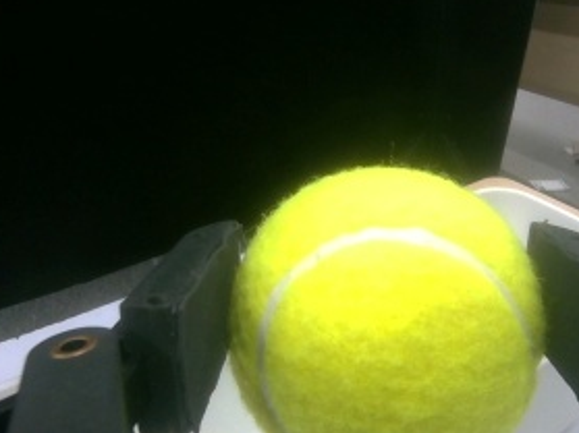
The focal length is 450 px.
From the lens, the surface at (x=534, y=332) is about 0.077 m away.
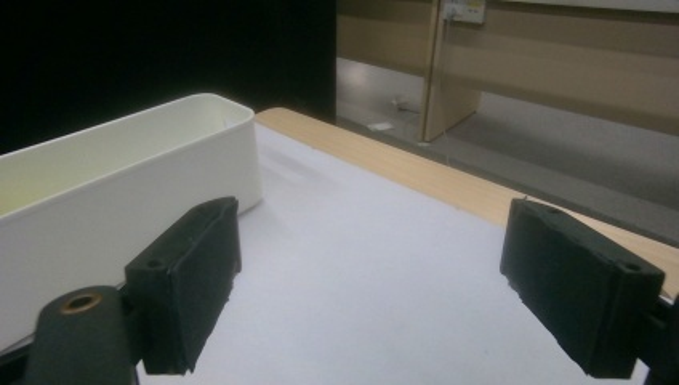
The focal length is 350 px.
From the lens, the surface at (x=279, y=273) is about 0.284 m away.
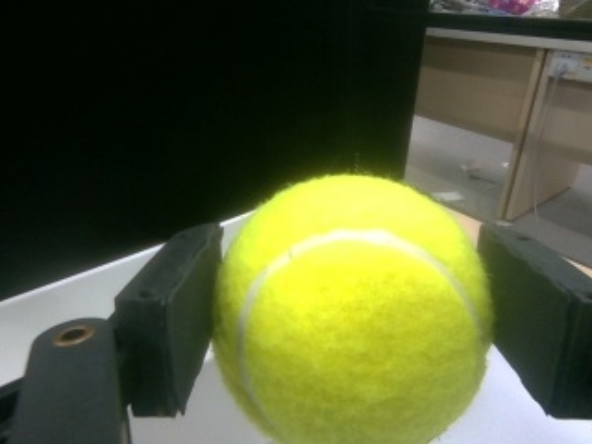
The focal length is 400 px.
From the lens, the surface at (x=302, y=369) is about 0.073 m away.
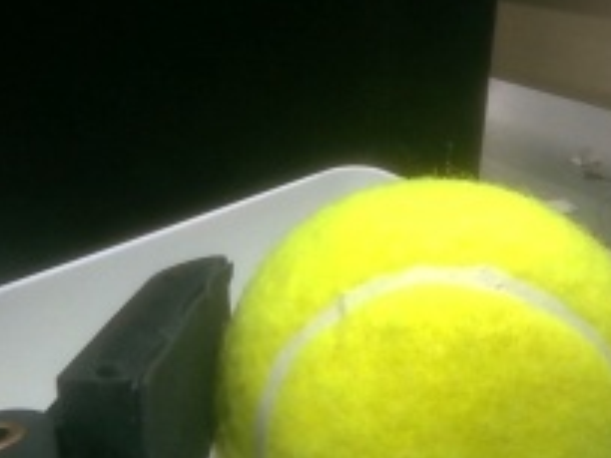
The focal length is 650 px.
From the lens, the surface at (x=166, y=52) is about 1.033 m away.
